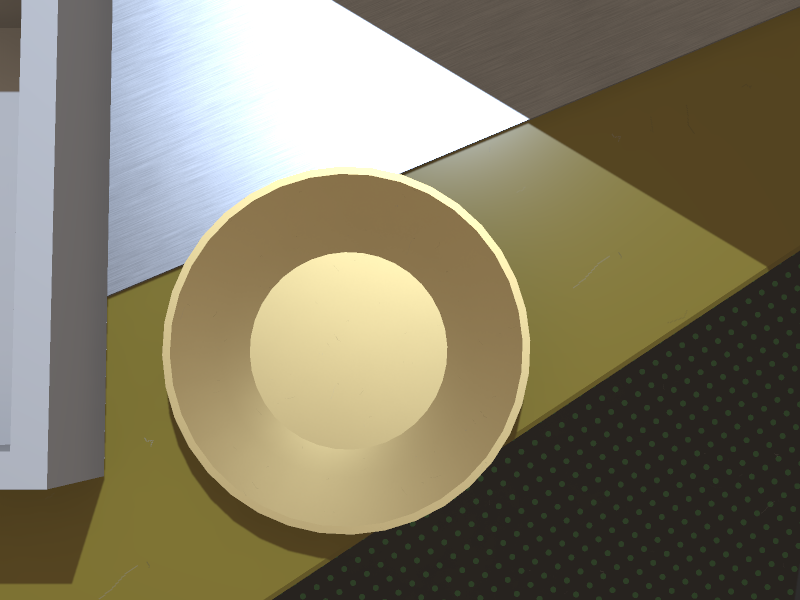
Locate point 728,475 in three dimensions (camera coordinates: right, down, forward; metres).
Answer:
(0.342, 0.183, 1.203)

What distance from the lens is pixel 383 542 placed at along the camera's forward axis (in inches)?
47.19

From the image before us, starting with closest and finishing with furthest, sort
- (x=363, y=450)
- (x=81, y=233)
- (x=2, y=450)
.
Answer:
1. (x=2, y=450)
2. (x=81, y=233)
3. (x=363, y=450)

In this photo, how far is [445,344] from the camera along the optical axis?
1.555ft

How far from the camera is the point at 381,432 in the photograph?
1.545 feet

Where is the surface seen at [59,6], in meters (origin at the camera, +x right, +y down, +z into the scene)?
(-0.122, -0.105, 0.414)

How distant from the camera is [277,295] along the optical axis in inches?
18.75

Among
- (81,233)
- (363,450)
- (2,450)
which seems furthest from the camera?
(363,450)

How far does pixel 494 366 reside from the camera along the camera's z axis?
0.46m

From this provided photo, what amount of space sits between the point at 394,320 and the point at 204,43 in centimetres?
14.2

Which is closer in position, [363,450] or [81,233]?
[81,233]

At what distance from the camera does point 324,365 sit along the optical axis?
1.553 ft

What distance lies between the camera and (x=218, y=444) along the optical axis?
1.497 ft

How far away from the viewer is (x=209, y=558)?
0.47 metres

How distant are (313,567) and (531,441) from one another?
75.8cm

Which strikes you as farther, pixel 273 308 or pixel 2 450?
pixel 273 308

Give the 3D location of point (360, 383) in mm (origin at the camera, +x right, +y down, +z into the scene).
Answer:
(-16, 34, 473)

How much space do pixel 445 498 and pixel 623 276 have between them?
119 mm

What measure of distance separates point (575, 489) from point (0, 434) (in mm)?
822

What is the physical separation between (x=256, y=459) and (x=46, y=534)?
0.09 meters

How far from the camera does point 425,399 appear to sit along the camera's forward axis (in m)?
0.47

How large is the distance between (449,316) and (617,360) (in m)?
0.07
